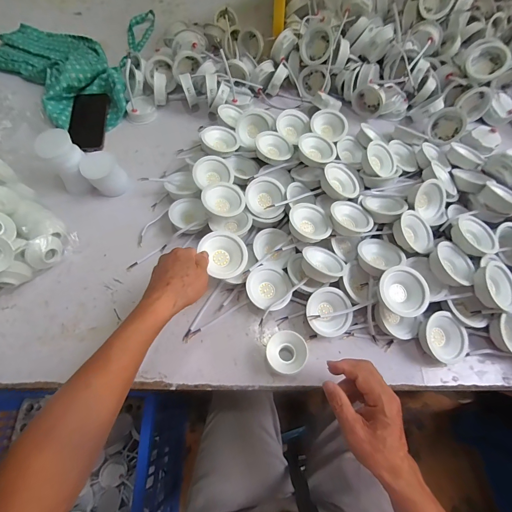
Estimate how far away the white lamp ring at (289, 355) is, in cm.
42.7
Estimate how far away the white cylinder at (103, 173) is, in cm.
56.0
